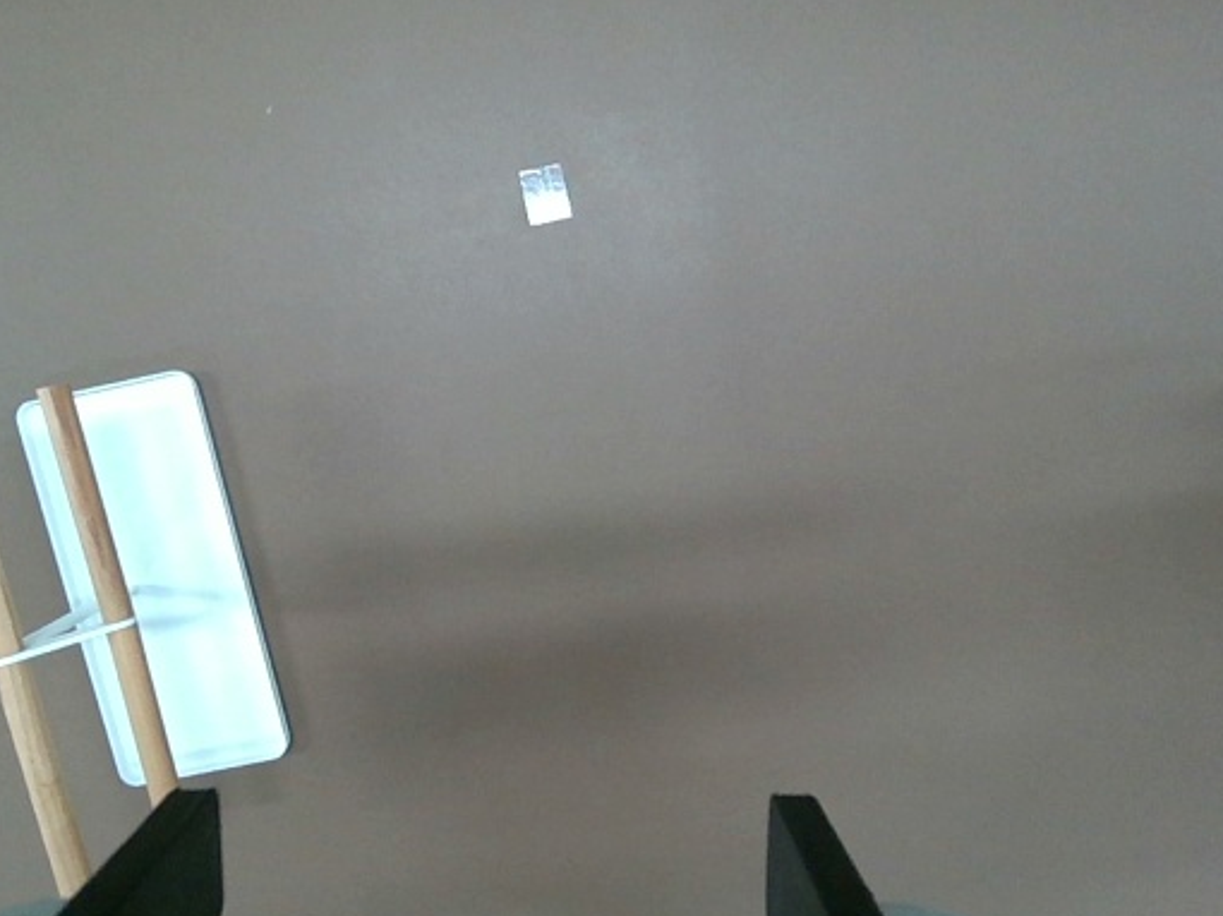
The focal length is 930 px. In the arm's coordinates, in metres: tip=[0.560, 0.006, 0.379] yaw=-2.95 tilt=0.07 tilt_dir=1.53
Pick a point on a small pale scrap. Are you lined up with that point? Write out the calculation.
Small pale scrap: at (545, 200)
Going straight down, the gripper lands at: (550, 465)
Offset right in the picture ≈ 0.000 m
Offset up in the picture ≈ 0.151 m
Picture right, in the arm's axes = (cos(yaw), sin(yaw)) = (cos(-2.95), sin(-2.95)) = (-0.982, -0.190)
Picture up, in the arm's axes = (-sin(yaw), cos(yaw)) = (0.190, -0.982)
Move = offset right × picture right + offset up × picture up = 0.000 × (-0.982, -0.190) + 0.151 × (0.190, -0.982) = (0.029, -0.148) m
Target = tip + move = (0.560, 0.006) + (0.029, -0.148) = (0.589, -0.142) m
Distance to move = √(0.029² + (-0.148)²) = 0.151 m
Lined up (within 0.02 m)? 0.151 ≥ 0.02, so no
